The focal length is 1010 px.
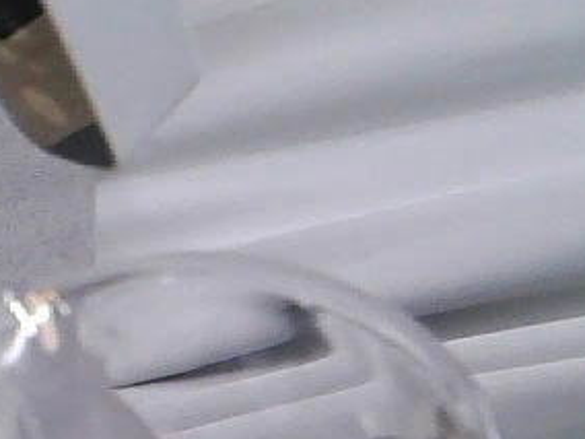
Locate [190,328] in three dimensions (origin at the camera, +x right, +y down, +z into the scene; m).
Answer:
(-0.011, 0.012, 0.112)

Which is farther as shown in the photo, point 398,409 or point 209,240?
point 209,240

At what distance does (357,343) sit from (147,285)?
0.086 ft

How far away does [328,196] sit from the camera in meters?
0.804

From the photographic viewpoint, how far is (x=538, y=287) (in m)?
0.717

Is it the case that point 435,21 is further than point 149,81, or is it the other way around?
point 435,21

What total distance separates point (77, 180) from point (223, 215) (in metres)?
0.120

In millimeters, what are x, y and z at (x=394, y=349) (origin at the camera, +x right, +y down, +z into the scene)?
(12, 15, 120)

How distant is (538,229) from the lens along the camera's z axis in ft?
2.334

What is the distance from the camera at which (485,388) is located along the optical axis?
2.128 feet

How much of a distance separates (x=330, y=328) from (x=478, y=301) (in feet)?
2.028

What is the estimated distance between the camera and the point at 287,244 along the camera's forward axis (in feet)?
2.478

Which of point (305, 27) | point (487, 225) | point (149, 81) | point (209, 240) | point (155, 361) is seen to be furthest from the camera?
point (305, 27)

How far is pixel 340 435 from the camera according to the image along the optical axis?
4.23 inches

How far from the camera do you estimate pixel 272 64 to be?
0.849 metres

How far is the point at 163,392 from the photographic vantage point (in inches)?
4.21

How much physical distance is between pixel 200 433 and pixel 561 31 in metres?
0.761

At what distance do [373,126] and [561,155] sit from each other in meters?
0.156

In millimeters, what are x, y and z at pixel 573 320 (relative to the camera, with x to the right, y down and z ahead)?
(179, 65, 671)

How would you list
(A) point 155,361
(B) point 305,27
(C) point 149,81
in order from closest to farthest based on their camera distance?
(A) point 155,361
(C) point 149,81
(B) point 305,27

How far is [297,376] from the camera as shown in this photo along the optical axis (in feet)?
0.372

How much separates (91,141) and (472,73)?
718mm
